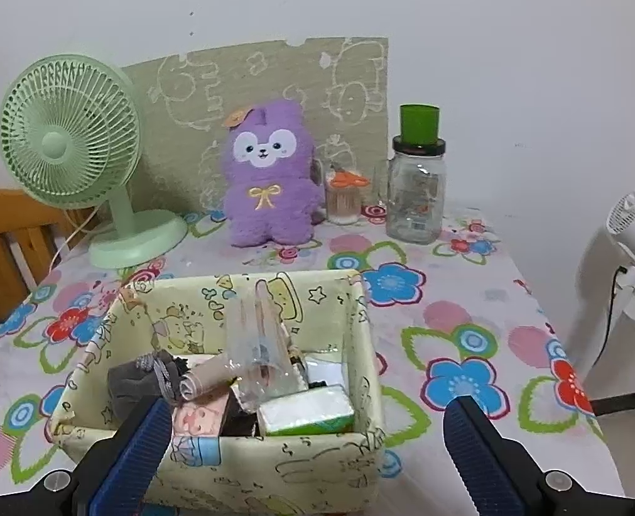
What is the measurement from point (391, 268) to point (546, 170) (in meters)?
0.387

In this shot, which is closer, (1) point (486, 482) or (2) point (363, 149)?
(1) point (486, 482)

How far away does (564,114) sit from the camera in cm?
54.3

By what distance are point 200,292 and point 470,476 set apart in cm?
25.1

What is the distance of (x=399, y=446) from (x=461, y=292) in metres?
0.220

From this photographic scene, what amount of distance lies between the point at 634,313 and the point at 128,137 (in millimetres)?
838

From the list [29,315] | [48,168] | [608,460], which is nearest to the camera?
[608,460]

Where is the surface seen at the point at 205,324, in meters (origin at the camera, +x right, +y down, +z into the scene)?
(-0.093, 0.054, 0.309)

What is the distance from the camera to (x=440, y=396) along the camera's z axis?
0.302 meters

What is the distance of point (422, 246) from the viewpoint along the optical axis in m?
0.521

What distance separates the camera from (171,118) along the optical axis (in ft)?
1.937

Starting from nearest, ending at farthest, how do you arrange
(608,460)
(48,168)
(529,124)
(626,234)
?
(608,460), (48,168), (626,234), (529,124)

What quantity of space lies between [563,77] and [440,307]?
47.6 centimetres

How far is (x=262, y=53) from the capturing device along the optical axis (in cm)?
53.7

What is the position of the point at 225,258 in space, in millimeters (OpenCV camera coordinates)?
(-125, -1, 521)

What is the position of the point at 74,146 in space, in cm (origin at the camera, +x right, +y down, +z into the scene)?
(-28.9, -14.2, 38.7)

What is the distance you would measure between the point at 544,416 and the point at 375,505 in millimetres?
166

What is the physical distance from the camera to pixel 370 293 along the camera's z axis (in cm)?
43.2

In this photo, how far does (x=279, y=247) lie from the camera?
0.536 m

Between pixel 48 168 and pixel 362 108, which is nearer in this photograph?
pixel 48 168

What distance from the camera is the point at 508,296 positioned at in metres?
0.414

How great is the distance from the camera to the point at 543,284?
71.5 cm

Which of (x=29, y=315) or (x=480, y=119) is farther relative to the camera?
(x=480, y=119)
